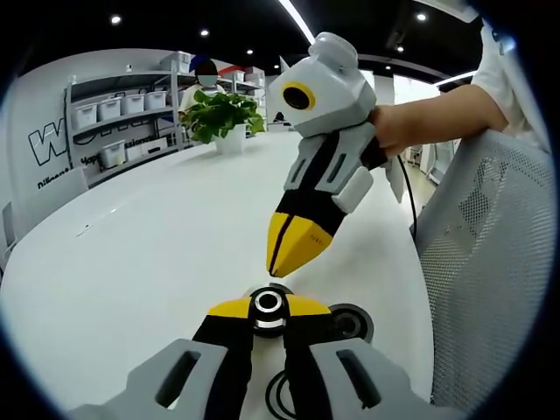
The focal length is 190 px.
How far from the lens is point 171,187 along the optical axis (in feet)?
1.384

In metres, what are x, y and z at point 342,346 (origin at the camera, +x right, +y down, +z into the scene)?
(0.026, 0.052, 0.055)

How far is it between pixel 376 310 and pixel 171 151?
2832 millimetres

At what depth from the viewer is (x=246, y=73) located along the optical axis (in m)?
3.594

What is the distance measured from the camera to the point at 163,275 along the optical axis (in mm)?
166

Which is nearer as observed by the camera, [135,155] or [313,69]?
[313,69]

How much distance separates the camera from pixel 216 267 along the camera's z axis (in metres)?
0.180

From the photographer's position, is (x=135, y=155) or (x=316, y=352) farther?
(x=135, y=155)

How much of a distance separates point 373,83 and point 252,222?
614.5 cm

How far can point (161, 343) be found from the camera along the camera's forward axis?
0.098 meters

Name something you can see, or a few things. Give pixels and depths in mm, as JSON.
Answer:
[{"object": "metal wheel", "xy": [268, 304], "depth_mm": 122}]

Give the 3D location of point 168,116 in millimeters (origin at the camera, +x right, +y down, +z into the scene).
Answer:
(-1677, -1508, 2277)

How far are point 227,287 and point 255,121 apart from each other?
677 millimetres

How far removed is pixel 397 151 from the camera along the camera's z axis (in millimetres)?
153

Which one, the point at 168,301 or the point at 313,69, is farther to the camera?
the point at 168,301

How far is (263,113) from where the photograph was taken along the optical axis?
4.289m

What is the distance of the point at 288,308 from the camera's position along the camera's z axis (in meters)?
0.093

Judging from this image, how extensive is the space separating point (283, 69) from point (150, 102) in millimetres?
1614
